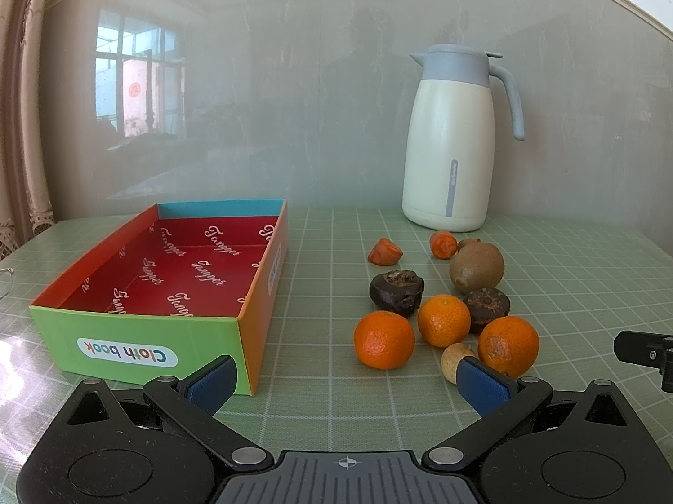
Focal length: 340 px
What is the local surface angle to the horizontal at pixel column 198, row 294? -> 1 degree
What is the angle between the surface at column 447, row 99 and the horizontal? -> 81 degrees
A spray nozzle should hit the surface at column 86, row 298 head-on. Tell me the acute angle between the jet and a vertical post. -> 83 degrees
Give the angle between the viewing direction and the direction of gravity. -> 66 degrees
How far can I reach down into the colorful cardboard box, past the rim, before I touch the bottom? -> 57 mm
